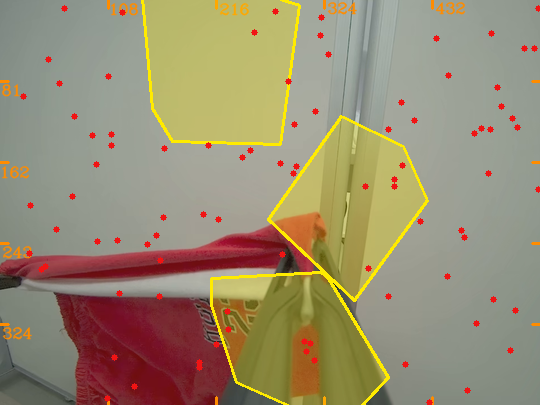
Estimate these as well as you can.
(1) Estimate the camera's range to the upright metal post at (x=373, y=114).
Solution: 35.4 cm
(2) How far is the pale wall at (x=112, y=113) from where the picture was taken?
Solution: 50.9 cm
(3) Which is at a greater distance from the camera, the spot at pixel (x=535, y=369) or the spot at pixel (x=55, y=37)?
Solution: the spot at pixel (x=55, y=37)
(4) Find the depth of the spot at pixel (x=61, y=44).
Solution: 52.5 cm
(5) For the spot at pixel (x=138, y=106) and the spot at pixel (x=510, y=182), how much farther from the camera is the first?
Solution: 18.7 cm
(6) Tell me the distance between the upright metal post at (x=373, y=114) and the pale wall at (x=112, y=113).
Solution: 43.4 cm
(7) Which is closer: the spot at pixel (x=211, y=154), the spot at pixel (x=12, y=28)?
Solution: the spot at pixel (x=211, y=154)
